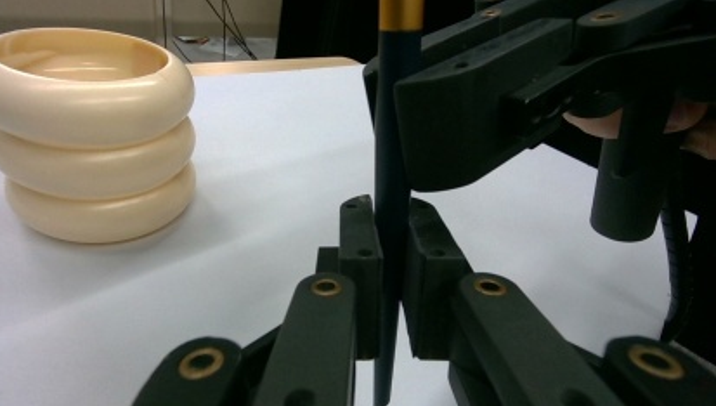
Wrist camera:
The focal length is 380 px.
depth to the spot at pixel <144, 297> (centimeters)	20.1
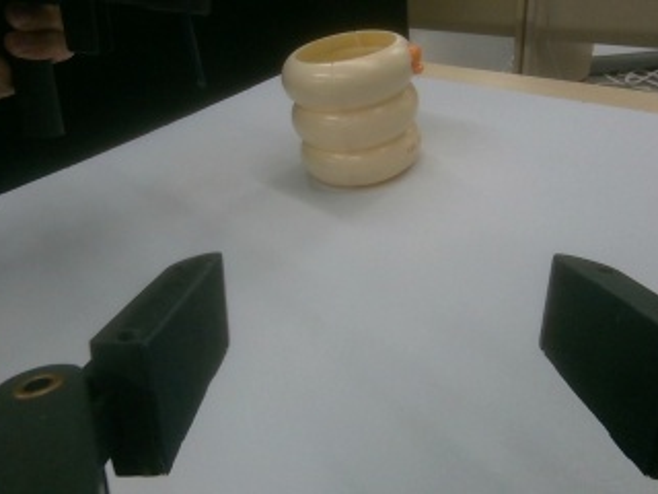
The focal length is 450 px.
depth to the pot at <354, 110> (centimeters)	32.2
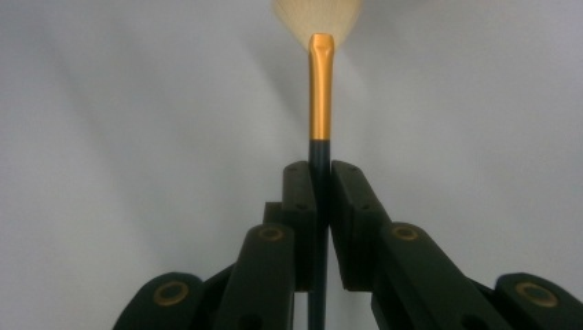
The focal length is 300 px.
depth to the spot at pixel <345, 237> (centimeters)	7.6
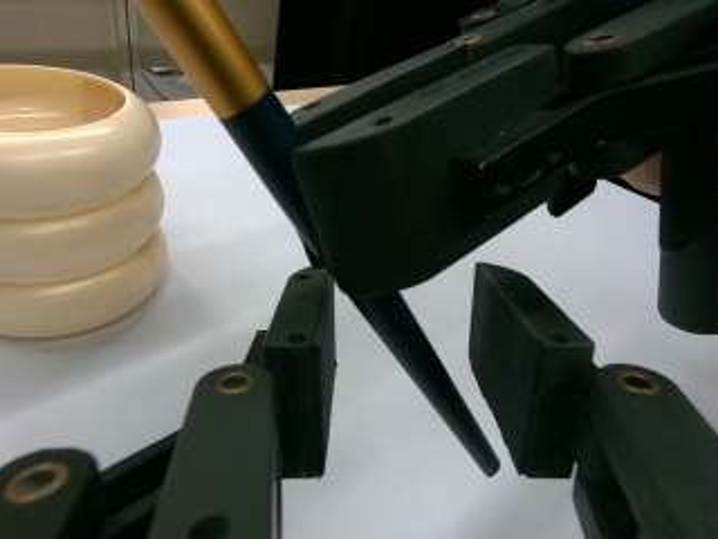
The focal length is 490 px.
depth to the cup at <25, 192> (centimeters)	17.6
